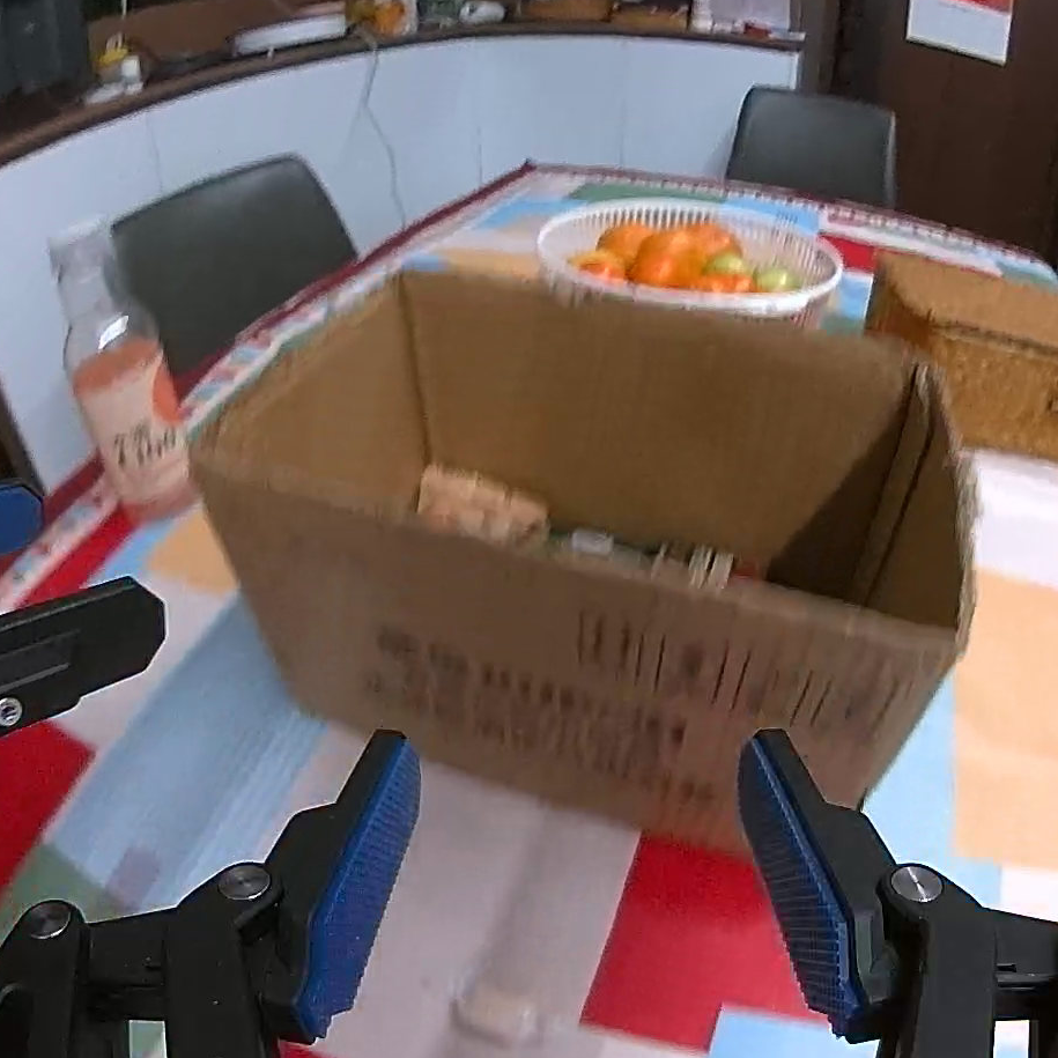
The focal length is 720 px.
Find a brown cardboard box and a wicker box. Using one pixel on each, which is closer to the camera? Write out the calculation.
Brown cardboard box: pixel (564, 677), depth ≈ 20.2 cm
Wicker box: pixel (1045, 374), depth ≈ 41.9 cm
Depths: 20.2 < 41.9
Closer to the camera: brown cardboard box
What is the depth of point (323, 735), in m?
0.298
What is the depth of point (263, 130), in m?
1.071
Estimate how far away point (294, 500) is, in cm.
19.1
